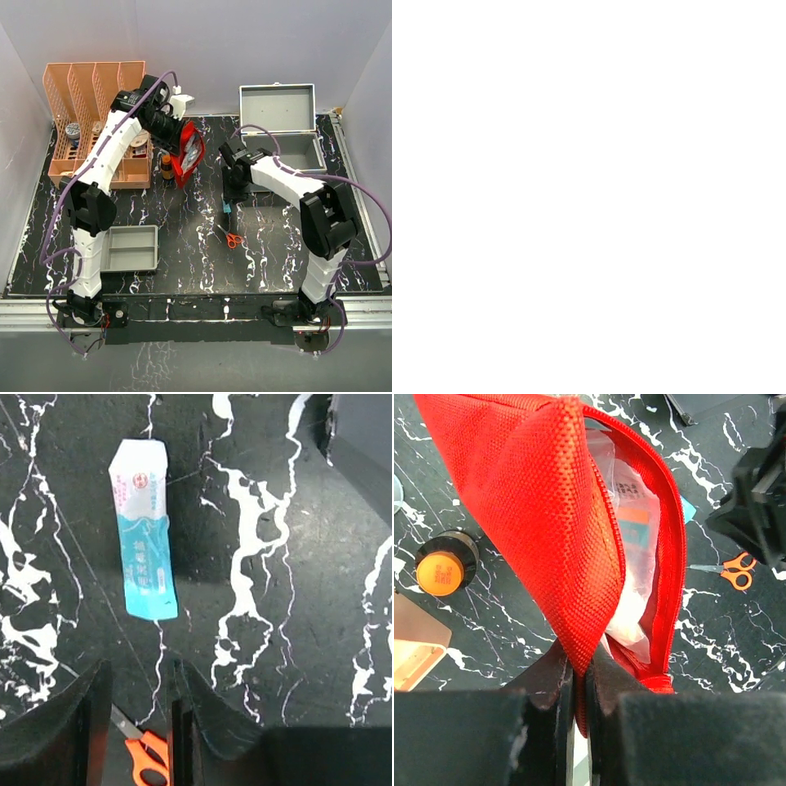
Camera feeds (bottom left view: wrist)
What forward distance along the gripper's pointing direction separates the fingertips from the blue-and-white sachet at pixel x=145, y=531? Give it in cm. Tell me briefly.
Close to 5.0 cm.
